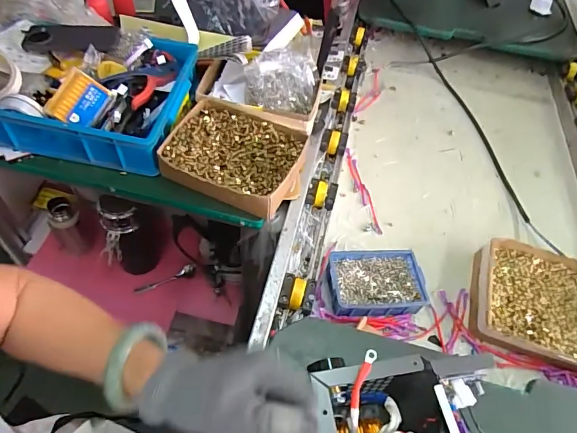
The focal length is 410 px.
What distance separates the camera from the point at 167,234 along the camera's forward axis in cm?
99.0

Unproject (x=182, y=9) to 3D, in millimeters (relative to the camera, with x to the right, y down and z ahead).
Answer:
(-223, -433, 846)

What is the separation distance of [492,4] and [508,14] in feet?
0.187

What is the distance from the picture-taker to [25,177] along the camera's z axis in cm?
103.9

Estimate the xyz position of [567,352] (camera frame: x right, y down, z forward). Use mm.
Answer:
(410, 200, 621)

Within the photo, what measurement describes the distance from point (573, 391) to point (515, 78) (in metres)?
0.857

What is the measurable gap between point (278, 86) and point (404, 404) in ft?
1.839

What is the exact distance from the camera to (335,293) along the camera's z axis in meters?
0.641

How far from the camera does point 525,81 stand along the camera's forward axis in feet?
3.636

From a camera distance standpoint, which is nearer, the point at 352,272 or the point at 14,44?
the point at 352,272

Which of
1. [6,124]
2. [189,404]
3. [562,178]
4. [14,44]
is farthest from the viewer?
[562,178]

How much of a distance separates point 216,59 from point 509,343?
2.312 feet

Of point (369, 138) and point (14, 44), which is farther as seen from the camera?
point (369, 138)

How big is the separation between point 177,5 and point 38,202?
0.626 m

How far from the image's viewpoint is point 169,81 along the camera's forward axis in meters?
0.756

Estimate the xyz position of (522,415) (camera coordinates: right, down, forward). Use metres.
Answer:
(0.284, 0.242, 0.509)

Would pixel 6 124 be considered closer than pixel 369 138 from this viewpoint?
Yes

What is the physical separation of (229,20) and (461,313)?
70.1cm

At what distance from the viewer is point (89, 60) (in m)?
0.734

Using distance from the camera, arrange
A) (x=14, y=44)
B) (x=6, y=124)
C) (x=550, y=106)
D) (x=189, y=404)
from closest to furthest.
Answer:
(x=189, y=404), (x=6, y=124), (x=14, y=44), (x=550, y=106)

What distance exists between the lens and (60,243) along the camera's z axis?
0.968 meters

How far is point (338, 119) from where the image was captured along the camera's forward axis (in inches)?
36.35

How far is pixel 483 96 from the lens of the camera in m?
1.052
